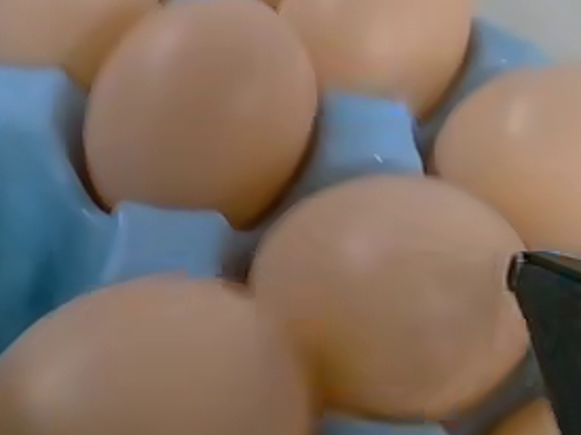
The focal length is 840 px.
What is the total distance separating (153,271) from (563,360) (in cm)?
6.2

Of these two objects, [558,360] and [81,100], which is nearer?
[558,360]

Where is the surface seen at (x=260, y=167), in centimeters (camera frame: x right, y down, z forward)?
(-0.6, -0.9, 14.6)

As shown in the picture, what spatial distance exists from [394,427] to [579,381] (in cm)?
3.2

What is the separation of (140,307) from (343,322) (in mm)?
30

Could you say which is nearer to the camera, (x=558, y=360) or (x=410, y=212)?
(x=558, y=360)

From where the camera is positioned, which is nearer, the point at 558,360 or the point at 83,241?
the point at 558,360

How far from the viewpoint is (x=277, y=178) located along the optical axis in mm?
149

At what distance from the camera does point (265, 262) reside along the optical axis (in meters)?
0.13

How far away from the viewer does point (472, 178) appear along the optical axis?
0.15m

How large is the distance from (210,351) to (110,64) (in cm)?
7.2

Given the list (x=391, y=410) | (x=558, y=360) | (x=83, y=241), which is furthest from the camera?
(x=83, y=241)

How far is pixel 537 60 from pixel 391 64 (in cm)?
3.1

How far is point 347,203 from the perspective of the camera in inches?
5.17

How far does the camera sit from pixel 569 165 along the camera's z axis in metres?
0.15

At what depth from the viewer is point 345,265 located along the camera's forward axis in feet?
0.41

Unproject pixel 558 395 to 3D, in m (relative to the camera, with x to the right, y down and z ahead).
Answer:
(0.029, 0.020, 0.096)

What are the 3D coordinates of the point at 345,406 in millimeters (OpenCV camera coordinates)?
(7, 27, 119)

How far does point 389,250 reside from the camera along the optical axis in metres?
0.12

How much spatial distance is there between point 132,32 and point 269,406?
0.09 metres

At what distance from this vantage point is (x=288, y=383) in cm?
10.9

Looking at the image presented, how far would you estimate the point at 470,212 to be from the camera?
0.431 ft

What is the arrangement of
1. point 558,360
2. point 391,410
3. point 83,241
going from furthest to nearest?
point 83,241 → point 391,410 → point 558,360
